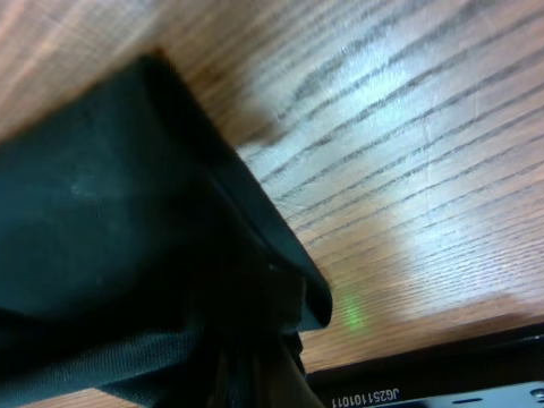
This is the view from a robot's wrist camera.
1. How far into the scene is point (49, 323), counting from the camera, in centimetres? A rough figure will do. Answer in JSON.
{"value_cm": 17}
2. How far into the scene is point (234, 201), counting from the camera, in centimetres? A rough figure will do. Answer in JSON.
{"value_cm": 13}
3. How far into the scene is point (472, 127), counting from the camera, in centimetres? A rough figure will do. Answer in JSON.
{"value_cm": 12}
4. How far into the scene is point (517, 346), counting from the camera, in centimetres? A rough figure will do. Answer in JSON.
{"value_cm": 21}
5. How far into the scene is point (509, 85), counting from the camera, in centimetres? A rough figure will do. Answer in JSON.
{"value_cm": 11}
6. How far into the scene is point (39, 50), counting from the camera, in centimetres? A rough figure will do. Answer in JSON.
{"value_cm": 9}
